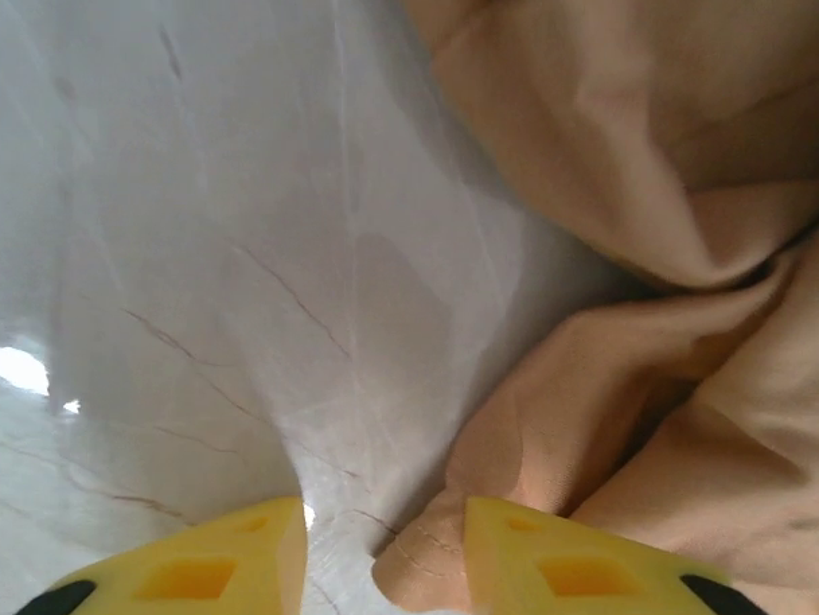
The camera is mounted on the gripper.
Query: How do I reposition the tool tip sideways and up or down so it's aimed at the tan cloth at (x=650, y=124) in cm? Use a full sentence.
Result: Depth aside, aligning with the tan cloth at (x=650, y=124) needs a move of 3.7 centimetres to the right and 6.5 centimetres up.
Query: How far past the fingertips, in the pointing direction, is the tan cloth at (x=650, y=124) in cm? Use a full sentence.
Result: Measured along the approach axis, the fingertips are short of the tan cloth at (x=650, y=124) by 1.1 centimetres.
